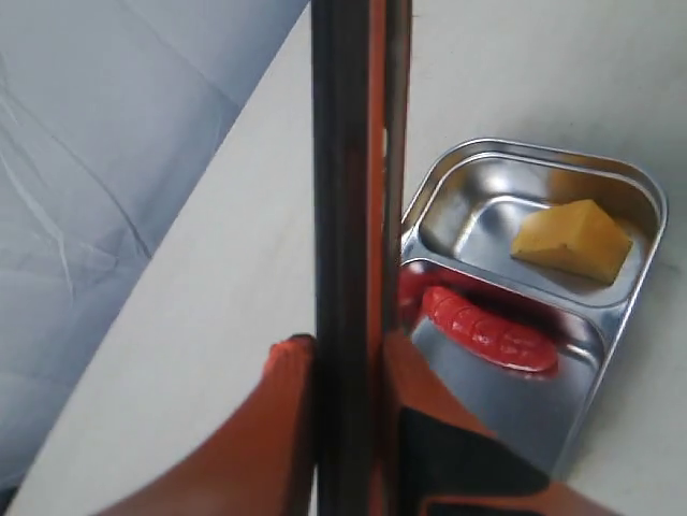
> Is the cheese at column 573, row 237's width under 0.08 metres? Return a boolean.
true
> I'd like the distance from the camera to the cheese at column 573, row 237. Roughly is fine. Reply in plain English.
About 0.32 metres from the camera.
